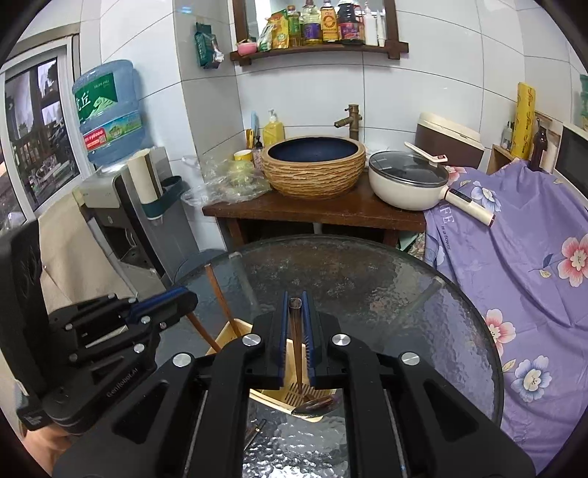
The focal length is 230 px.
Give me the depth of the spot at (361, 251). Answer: The camera is 55.3 cm from the spot at (361, 251).
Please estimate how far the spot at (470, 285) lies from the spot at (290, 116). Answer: Approximately 99.5 cm.
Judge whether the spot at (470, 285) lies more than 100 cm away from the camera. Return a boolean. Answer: False
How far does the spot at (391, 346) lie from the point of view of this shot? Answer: Looks like 34.8 cm.
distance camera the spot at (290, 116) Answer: Roughly 95.7 cm.
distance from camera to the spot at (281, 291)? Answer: The depth is 48.0 cm.
